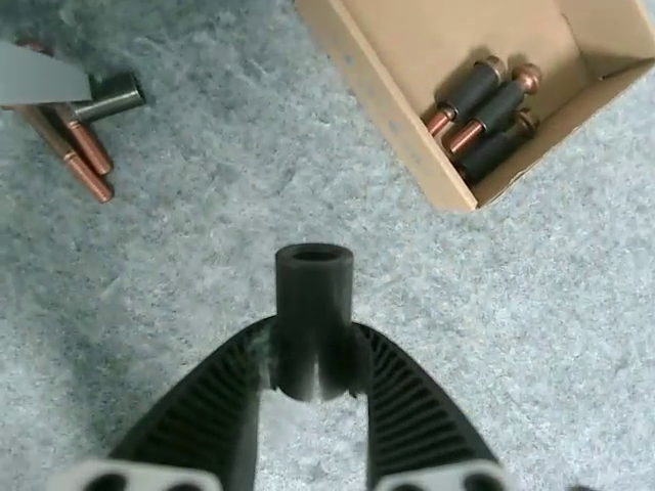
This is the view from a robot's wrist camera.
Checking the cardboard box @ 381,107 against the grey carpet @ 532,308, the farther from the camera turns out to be the grey carpet.
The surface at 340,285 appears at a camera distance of 11cm.
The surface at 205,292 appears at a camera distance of 27cm.
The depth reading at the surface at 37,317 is 26cm.
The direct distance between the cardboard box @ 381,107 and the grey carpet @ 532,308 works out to 17cm.
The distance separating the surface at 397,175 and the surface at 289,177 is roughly 7cm.
